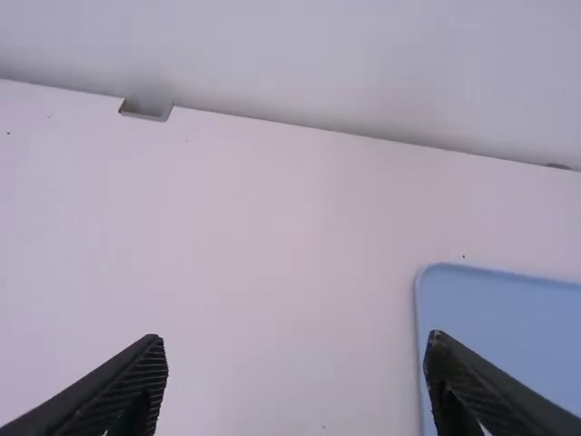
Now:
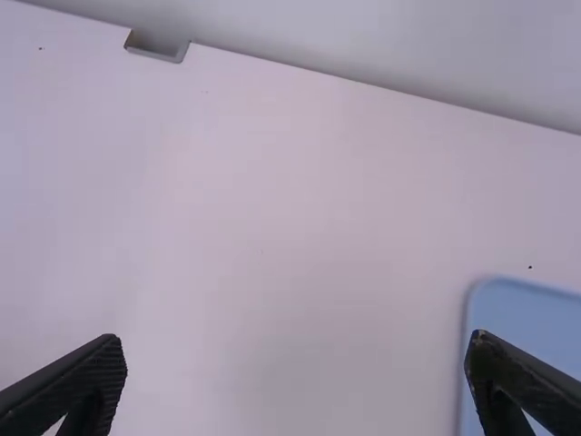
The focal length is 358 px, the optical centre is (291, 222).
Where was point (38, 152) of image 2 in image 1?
[46, 193]
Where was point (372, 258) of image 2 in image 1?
[333, 258]
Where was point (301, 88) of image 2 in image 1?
[265, 135]
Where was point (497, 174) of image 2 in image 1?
[426, 189]
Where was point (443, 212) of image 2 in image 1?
[387, 219]
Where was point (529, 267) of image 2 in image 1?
[463, 255]
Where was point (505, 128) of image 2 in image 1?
[428, 155]
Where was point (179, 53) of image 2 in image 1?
[164, 114]
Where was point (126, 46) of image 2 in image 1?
[120, 111]
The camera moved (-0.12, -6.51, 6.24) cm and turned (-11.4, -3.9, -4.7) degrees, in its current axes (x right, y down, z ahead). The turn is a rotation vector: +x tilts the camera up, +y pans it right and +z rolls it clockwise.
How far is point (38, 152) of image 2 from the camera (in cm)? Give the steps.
Match in image 1: (46, 193)
Lens distortion: small
Corrected for the turn = (46, 193) rotated by (11.4, 3.9, 4.7) degrees = (77, 103)
Disparity in y = 103 - 152 = -49 px
Pixels from centre = 103 - 222 = -119 px
Depth = (focal length · move down - pixels from centre · move ahead) / disparity = (358 · (-6.51) - (-119) · 6.24) / (-49) = (-2330.58 - (-742.56)) / (-49) = -1588.02 / (-49) = 32.4 cm
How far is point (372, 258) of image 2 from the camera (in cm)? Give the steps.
Match in image 1: (333, 258)
Lens distortion: small
Corrected for the turn = (333, 258) rotated by (11.4, 3.9, 4.7) degrees = (358, 191)
Disparity in y = 191 - 258 = -67 px
Pixels from centre = 191 - 222 = -31 px
Depth = (focal length · move down - pixels from centre · move ahead) / disparity = (358 · (-6.51) - (-31) · 6.24) / (-67) = (-2330.58 - (-193.44)) / (-67) = -2137.14 / (-67) = 31.9 cm
